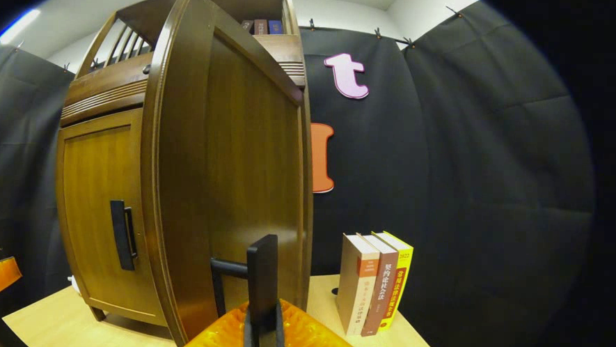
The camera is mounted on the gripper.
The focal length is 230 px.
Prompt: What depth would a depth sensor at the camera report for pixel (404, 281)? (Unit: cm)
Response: 45.2cm

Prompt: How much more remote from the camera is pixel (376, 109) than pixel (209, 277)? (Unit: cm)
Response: 89.0cm

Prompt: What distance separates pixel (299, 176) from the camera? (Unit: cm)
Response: 36.9cm

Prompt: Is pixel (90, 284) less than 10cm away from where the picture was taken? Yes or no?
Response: no

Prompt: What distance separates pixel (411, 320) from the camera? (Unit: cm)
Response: 85.3cm

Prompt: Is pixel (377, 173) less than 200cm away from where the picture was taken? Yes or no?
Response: yes

